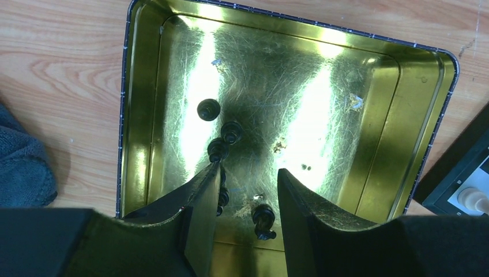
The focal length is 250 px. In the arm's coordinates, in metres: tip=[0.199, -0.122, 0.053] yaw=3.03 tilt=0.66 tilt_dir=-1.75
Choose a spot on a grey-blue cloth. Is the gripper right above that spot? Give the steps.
Grey-blue cloth: at (27, 182)
Going straight down, the gripper lands at: (246, 154)
Offset right in the picture ~ -0.157 m
Offset up in the picture ~ -0.019 m
Picture right, in the arm's axes = (cos(yaw), sin(yaw)) = (cos(3.03), sin(3.03)) = (-0.994, 0.111)
Picture up, in the arm's axes = (-sin(yaw), cos(yaw)) = (-0.111, -0.994)
Move = offset right * picture right + offset up * picture up = -0.157 * (-0.994, 0.111) + (-0.019) * (-0.111, -0.994) = (0.158, 0.001) m
New position = tip + move = (0.199, -0.122) + (0.158, 0.001) = (0.357, -0.121) m
Length of the move = sqrt(0.158**2 + 0.001**2) = 0.158 m
Lined up (within 0.02 m)? 0.158 >= 0.02, so no
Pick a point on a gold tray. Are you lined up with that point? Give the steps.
Gold tray: at (335, 92)
Going straight down, the gripper lands at: (246, 154)
Offset right in the picture ~ 0.063 m
Offset up in the picture ~ 0.046 m
Picture right, in the arm's axes = (cos(yaw), sin(yaw)) = (cos(3.03), sin(3.03)) = (-0.994, 0.111)
Picture up, in the arm's axes = (-sin(yaw), cos(yaw)) = (-0.111, -0.994)
Move = offset right * picture right + offset up * picture up = 0.063 * (-0.994, 0.111) + 0.046 * (-0.111, -0.994) = (-0.068, -0.039) m
New position = tip + move = (0.199, -0.122) + (-0.068, -0.039) = (0.131, -0.161) m
Length of the move = sqrt((-0.068)**2 + (-0.039)**2) = 0.078 m
Lined up (within 0.02 m)? 0.078 >= 0.02, so no
